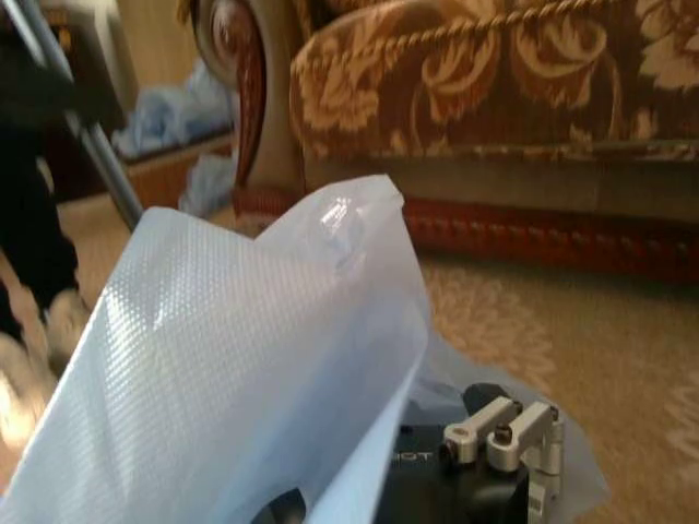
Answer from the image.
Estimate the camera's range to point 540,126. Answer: The camera is 58.9 centimetres from point 540,126.
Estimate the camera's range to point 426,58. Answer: The camera is 64.9 centimetres from point 426,58.
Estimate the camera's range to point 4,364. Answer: The camera is 63.1 centimetres from point 4,364.
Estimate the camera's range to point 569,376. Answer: The camera is 62.6 centimetres from point 569,376.
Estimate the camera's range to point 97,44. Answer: The camera is 178.5 centimetres from point 97,44.
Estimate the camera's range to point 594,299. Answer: The camera is 76.1 centimetres from point 594,299.
